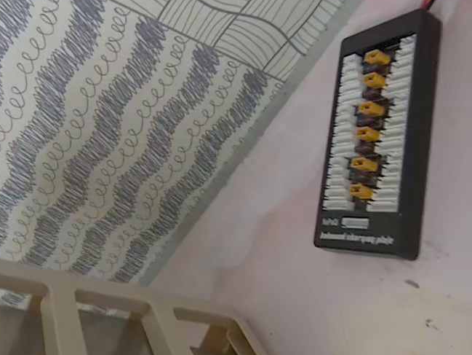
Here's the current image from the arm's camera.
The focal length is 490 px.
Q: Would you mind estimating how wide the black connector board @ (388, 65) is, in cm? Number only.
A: 6.7
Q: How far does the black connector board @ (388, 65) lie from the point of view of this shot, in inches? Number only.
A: 12.5
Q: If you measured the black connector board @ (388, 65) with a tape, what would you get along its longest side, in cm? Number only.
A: 14.3
